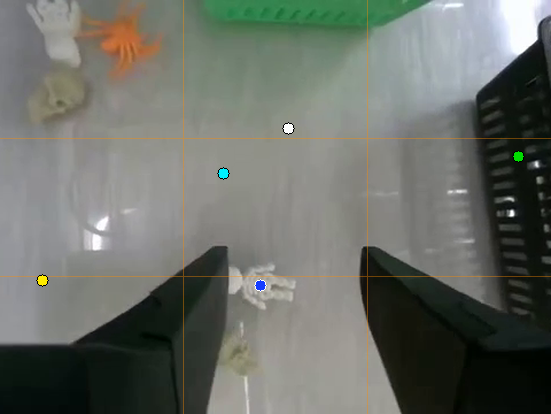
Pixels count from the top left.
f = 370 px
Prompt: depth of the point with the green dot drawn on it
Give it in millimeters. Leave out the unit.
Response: 172

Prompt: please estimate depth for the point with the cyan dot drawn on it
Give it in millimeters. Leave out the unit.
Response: 168

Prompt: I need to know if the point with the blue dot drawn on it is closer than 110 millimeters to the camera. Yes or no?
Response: No

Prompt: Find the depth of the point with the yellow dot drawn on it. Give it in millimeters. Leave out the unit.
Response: 146

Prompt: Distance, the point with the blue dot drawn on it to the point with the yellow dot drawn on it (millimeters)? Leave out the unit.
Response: 89

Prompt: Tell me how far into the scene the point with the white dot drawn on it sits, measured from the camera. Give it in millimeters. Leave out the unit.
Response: 177

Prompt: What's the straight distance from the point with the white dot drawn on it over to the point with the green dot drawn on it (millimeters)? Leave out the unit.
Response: 106

